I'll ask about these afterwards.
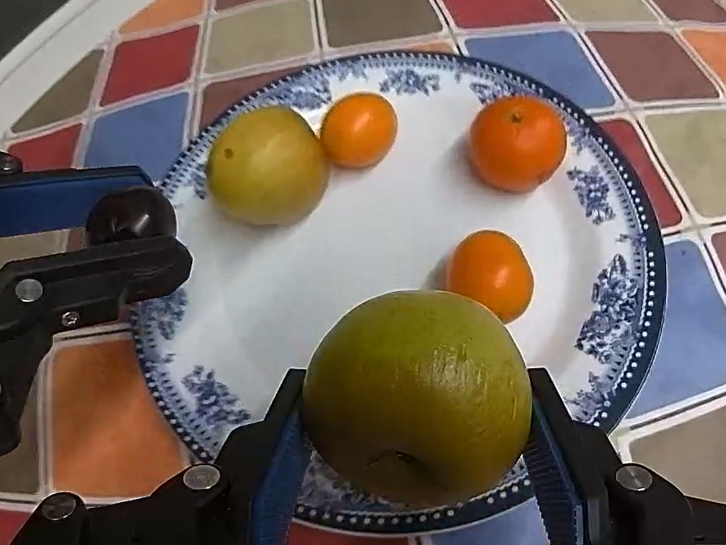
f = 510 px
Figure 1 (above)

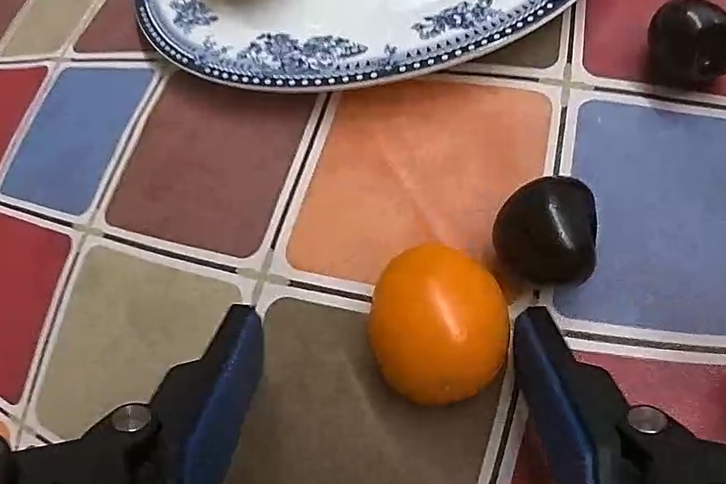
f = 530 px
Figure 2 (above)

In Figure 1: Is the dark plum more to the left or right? Left
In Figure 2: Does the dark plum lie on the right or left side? Right
